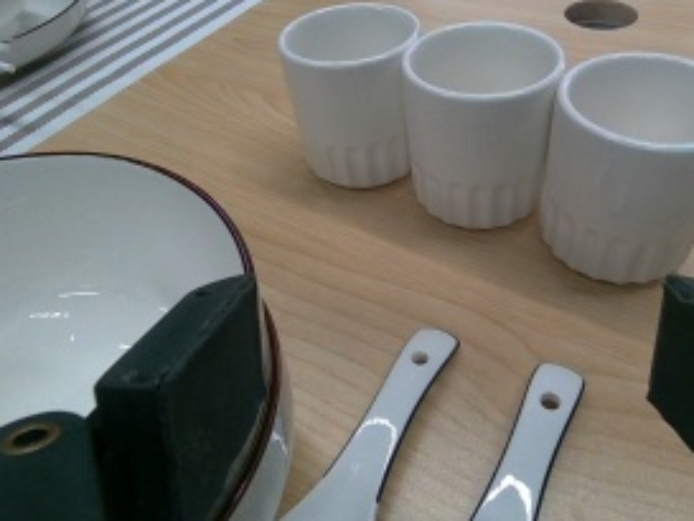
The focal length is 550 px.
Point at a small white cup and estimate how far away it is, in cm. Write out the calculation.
Location: (654, 113)
Edge pixels: (620, 281), (665, 56)
Size in pixels = sqrt((665 - 620)**2 + (281 - 56)**2) = 229 px
Real size ~ 8.5 cm
Distance from the camera = focal length * real size / size in pixels = 550 * 8.5 / 229 = 20.4 cm
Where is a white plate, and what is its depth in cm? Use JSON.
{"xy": [39, 29], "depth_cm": 35.8}
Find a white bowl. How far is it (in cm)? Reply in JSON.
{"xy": [39, 252], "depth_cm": 15.5}
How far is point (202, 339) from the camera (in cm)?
7.3
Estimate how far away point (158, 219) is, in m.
0.148
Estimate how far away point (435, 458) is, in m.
0.179
